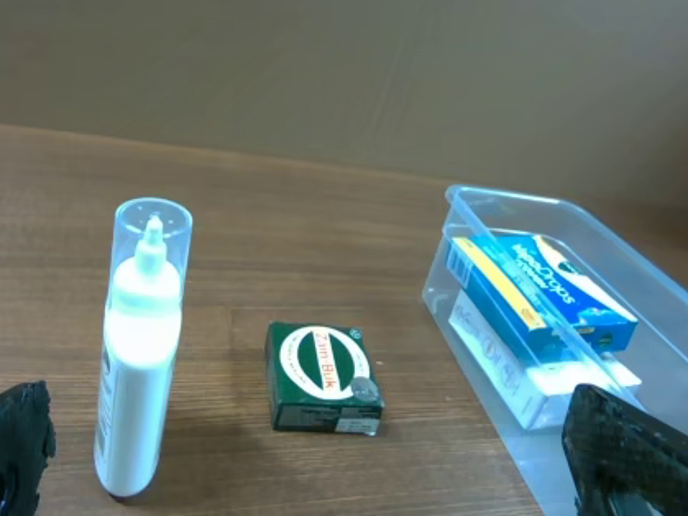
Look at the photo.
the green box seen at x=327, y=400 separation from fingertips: 21 centimeters
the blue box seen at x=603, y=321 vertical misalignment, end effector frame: 13 centimeters down
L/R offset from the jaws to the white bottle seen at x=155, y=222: 6 centimeters to the left
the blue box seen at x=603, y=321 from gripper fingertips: 31 centimeters
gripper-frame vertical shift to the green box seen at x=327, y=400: 15 centimeters down
